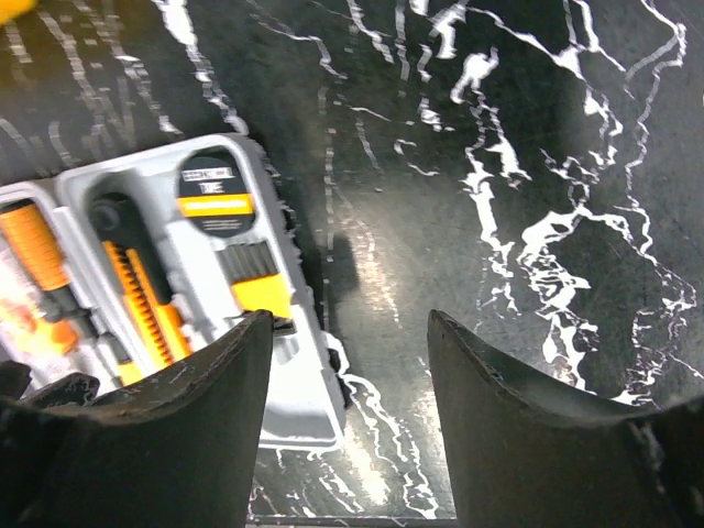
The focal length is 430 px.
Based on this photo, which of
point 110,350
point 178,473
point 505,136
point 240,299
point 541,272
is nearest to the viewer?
point 178,473

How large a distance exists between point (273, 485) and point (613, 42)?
368mm

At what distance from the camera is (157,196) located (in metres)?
0.240

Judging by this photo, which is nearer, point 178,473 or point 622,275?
point 178,473

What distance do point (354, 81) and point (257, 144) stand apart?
5.8 centimetres

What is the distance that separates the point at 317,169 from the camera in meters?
0.213

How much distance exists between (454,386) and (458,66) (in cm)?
13.2

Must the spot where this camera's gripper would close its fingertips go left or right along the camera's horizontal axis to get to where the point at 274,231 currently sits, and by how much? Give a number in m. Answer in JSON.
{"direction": "left", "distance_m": 0.039}

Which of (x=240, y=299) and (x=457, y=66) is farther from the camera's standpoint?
(x=240, y=299)

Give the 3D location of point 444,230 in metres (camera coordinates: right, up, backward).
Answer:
(0.043, 0.019, -0.211)

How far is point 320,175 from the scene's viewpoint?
0.214 m

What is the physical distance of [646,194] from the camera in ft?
0.588

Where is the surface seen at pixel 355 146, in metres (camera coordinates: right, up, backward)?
(0.000, 0.057, -0.203)

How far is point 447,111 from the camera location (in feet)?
0.606

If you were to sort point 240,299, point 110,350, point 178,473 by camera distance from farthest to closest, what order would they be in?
point 110,350 > point 240,299 > point 178,473

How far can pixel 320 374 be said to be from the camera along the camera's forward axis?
24.7 cm

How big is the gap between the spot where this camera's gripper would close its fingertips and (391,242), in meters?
0.082

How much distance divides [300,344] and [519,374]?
18.5 centimetres

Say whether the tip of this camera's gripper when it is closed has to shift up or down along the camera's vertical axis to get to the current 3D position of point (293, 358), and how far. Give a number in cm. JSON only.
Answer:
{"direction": "down", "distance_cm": 3.6}

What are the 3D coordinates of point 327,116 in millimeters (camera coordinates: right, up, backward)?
(-14, 71, -199)

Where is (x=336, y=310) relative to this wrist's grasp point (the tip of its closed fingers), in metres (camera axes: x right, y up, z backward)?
(-0.010, -0.005, -0.102)

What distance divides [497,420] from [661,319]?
17.4 centimetres

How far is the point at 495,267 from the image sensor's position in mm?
213

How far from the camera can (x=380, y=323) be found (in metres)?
0.247

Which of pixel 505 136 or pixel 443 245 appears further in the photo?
pixel 443 245

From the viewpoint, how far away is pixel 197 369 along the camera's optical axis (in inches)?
3.67

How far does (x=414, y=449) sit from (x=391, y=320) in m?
0.105
